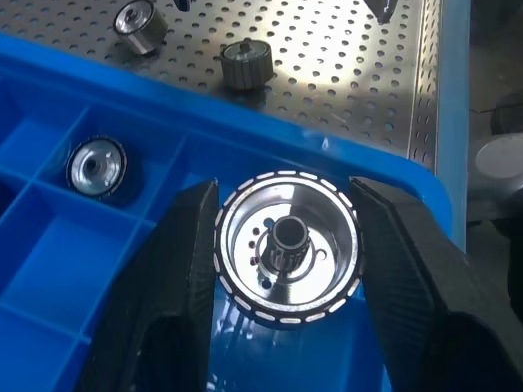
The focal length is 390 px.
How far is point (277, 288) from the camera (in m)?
0.096
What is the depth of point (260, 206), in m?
0.106
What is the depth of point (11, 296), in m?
0.181
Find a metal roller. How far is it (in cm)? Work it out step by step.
Location: (287, 260)
Edge pixels: (288, 171), (288, 323)
Apparent size = 323 − 171 = 152 px
Real size ≈ 3.8 cm
Depth = focal length × real size ÷ apparent size = 390 × 3.8 ÷ 152 = 9.8 cm
